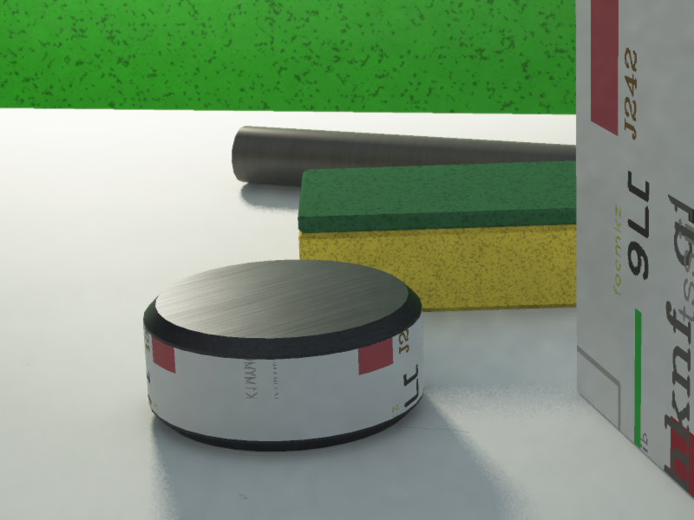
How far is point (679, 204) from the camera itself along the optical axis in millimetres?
519

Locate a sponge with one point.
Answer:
[451,230]

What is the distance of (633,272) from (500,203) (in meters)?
0.138

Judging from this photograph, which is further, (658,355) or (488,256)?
(488,256)

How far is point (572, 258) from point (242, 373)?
6.46 inches

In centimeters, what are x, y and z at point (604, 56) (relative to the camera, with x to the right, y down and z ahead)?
(7.3, -5.8, 55.9)

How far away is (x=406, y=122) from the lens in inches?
38.35

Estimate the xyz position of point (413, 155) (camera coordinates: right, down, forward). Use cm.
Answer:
(2.8, -4.4, 82.7)

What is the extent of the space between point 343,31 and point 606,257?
0.707 meters

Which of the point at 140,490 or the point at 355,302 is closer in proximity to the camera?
the point at 140,490

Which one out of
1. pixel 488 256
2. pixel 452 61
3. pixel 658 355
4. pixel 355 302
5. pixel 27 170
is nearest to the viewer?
pixel 658 355

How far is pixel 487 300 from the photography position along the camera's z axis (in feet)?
2.260

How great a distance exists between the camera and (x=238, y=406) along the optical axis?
0.569m

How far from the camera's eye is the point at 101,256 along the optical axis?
2.531ft

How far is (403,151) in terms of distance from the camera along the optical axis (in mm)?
829

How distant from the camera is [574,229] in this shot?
68.2cm

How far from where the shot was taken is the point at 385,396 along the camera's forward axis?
579 mm

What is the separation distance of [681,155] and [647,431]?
0.087m
